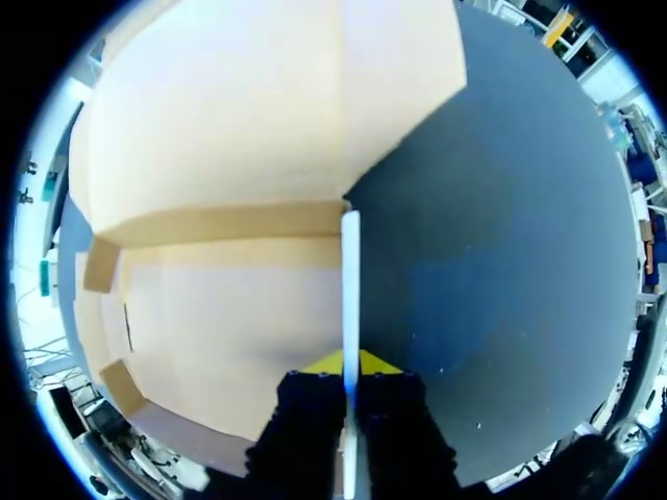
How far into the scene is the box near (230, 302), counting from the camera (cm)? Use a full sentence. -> The distance between the lens and the box near (230, 302) is 11.0 cm.
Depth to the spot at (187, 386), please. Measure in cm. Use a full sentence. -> The depth of the spot at (187, 386) is 11.1 cm.
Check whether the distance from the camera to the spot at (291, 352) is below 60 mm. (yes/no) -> no
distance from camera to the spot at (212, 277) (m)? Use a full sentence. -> From where the picture was taken, the spot at (212, 277) is about 0.110 m away.
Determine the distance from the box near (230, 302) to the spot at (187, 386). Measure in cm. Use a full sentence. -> As the crow flies, the box near (230, 302) to the spot at (187, 386) is 8.8 cm.
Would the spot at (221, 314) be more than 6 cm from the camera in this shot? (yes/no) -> yes
